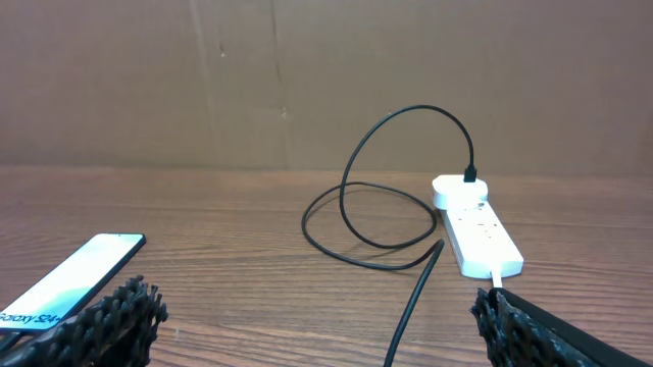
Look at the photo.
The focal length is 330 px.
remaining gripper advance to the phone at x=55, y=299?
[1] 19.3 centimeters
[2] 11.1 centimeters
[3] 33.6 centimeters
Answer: 1
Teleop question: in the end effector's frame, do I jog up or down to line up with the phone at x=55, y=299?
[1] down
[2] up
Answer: 1
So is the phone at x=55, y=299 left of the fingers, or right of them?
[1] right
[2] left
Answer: 2
